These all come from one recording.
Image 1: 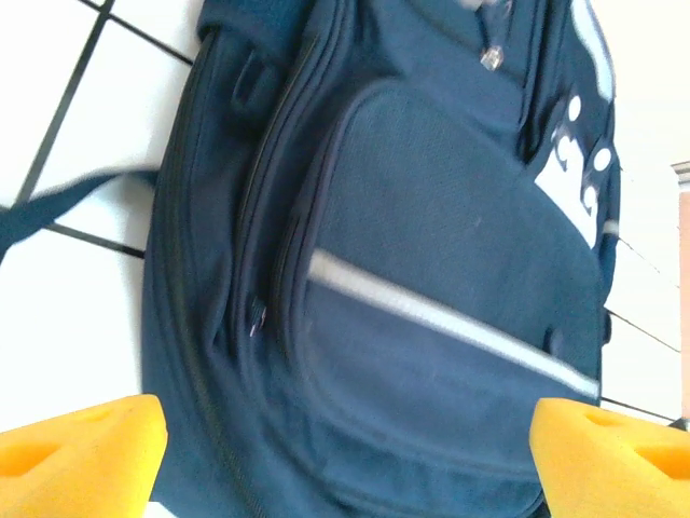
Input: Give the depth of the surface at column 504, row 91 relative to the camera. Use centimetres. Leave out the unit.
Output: 26.6
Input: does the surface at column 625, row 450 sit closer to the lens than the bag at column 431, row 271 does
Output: yep
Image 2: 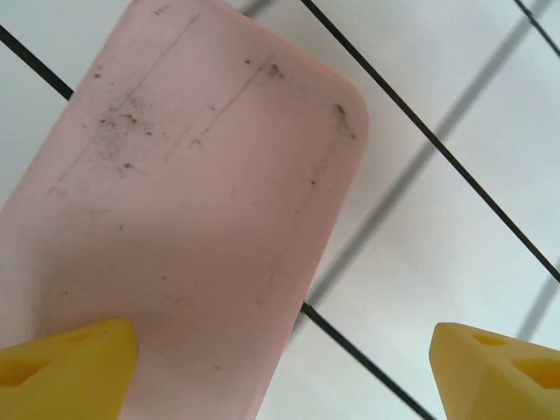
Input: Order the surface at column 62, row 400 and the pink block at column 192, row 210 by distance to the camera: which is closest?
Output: surface at column 62, row 400
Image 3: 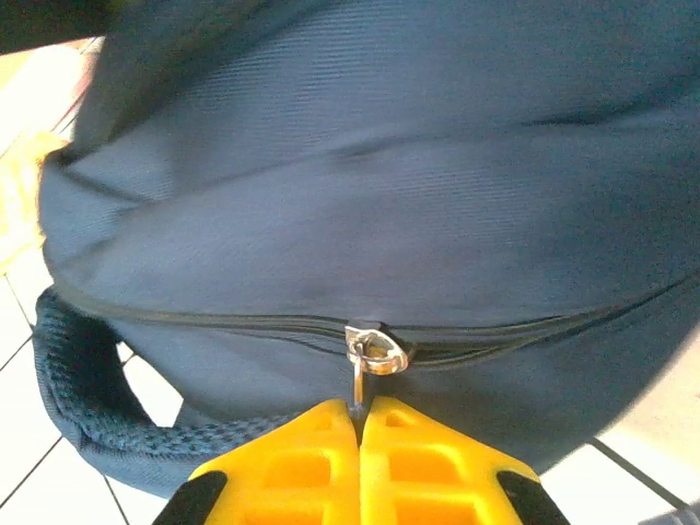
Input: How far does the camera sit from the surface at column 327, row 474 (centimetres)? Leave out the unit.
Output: 7.0
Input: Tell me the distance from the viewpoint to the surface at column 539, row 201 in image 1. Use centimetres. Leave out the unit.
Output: 26.0
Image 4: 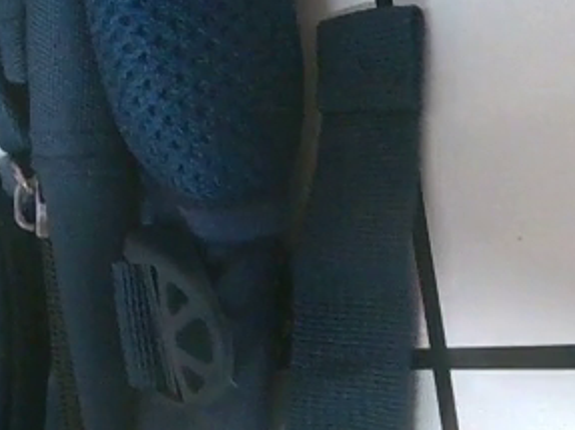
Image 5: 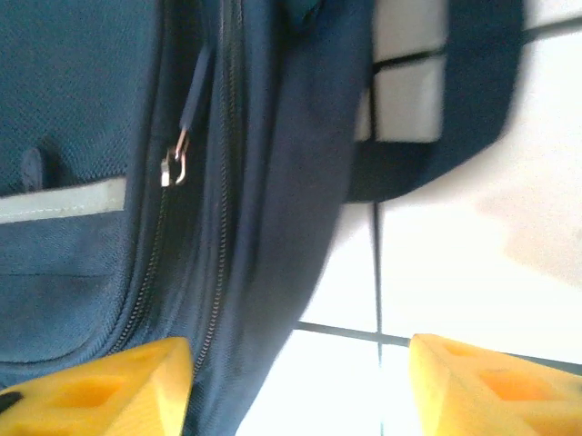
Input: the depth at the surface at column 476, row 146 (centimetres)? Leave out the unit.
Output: 11.2
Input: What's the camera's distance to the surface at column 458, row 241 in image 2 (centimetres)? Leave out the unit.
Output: 16.3
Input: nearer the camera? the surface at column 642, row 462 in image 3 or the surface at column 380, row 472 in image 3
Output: surface at column 380, row 472 in image 3
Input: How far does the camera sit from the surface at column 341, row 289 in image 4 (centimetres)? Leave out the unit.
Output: 14.4
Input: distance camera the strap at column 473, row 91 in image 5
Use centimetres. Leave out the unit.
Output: 11.0
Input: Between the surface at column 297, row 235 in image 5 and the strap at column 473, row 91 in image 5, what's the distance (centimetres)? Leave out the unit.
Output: 7.0
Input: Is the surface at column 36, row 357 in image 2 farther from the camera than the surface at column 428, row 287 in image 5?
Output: nope
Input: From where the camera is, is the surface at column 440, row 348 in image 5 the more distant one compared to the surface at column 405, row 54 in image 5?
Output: nope
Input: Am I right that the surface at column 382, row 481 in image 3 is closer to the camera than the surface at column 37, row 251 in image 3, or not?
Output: yep
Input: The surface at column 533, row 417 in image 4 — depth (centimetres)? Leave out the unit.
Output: 12.6
